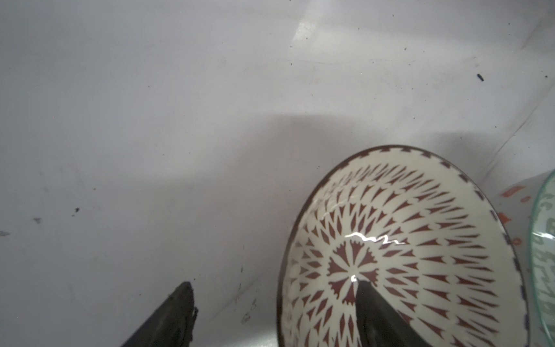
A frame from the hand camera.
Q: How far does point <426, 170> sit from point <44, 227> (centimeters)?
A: The distance from point <44, 227> to point <426, 170> is 19cm.
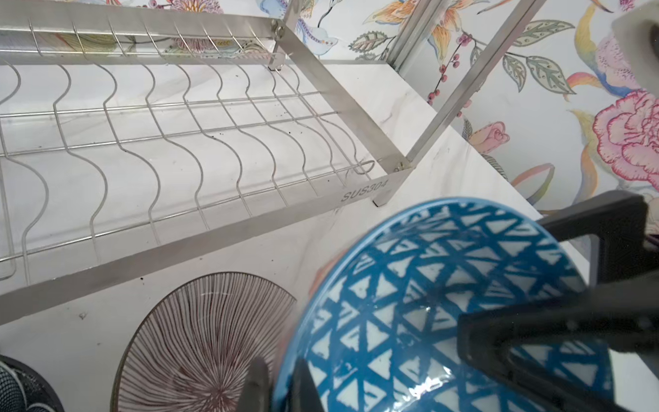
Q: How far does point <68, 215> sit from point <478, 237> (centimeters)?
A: The distance from point <478, 237> to point <68, 215> is 28cm.
